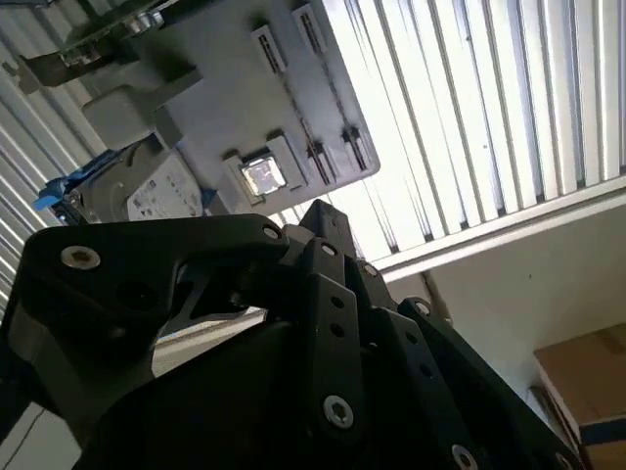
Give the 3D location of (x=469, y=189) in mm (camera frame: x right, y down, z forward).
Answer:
(159, -46, 392)

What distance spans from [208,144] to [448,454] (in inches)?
13.48

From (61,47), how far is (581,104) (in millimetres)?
460

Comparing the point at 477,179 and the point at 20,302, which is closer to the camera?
the point at 20,302

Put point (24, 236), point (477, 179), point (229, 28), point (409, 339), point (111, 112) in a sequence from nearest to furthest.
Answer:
point (409, 339) < point (111, 112) < point (229, 28) < point (477, 179) < point (24, 236)

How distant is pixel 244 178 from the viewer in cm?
36.9

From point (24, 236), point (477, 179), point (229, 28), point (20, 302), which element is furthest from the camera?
point (24, 236)

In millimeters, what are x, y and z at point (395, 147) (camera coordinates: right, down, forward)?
(80, -83, 370)

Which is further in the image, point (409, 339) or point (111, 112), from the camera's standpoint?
point (111, 112)

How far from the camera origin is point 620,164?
0.381 metres

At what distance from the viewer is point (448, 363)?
0.100m

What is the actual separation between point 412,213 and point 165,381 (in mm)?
371

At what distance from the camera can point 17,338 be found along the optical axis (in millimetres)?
69

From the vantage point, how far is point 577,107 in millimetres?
349

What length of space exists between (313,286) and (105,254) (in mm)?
45

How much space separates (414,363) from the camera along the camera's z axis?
8.2 cm

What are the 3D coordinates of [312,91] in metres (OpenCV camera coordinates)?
(0.000, -0.124, 0.334)

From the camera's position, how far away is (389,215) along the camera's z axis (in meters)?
0.408

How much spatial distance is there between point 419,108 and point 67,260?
336mm

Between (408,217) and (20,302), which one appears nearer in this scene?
(20,302)

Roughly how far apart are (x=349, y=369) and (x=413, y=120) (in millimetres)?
325

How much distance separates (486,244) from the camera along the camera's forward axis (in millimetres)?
422

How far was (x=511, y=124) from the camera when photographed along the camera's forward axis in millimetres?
357
